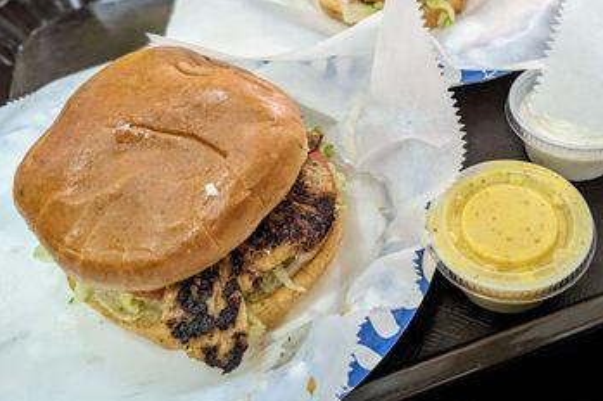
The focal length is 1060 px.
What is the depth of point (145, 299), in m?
0.407
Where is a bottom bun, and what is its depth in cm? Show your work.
Pixel: (258, 310)
Edge pixels: (116, 324), (334, 254)
Apparent span = sqrt((334 - 116)^2 + (324 - 254)^2) = 229 px
Real span: about 9.0 cm
Depth = focal length * real span / apparent span = 1060 * 9.0 / 229 = 41.7 cm
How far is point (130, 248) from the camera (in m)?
0.385
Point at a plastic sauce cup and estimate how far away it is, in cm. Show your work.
Pixel: (512, 234)
Edge pixels: (427, 227), (595, 242)
Apparent span = sqrt((595 - 427)^2 + (242 - 227)^2) = 169 px
Real span: about 6.8 cm
Depth = focal length * real span / apparent span = 1060 * 6.8 / 169 = 42.7 cm
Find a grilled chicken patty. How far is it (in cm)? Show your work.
Pixel: (246, 268)
Edge pixels: (184, 346), (332, 173)
Apparent span = sqrt((332 - 184)^2 + (346 - 173)^2) = 228 px
Real span: about 8.7 cm
Depth = focal length * real span / apparent span = 1060 * 8.7 / 228 = 40.4 cm
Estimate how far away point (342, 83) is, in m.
0.491
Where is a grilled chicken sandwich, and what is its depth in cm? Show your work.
Pixel: (184, 201)
Edge pixels: (59, 114), (304, 287)
Apparent span = sqrt((304 - 59)^2 + (287 - 114)^2) = 300 px
Real span: about 11.4 cm
Depth = focal length * real span / apparent span = 1060 * 11.4 / 300 = 40.3 cm
